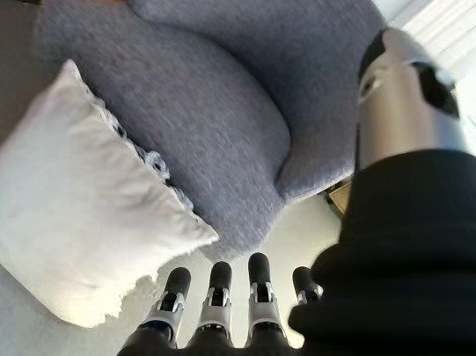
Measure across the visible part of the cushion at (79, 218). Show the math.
Physical size ≈ 32.2 cm
Edges: (10, 136), (134, 284)
Size in pixels = √((134 - 10)² + (284 - 136)²) = 193 px
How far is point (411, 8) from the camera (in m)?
1.109
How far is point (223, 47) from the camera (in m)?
0.804
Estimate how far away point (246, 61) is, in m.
0.845
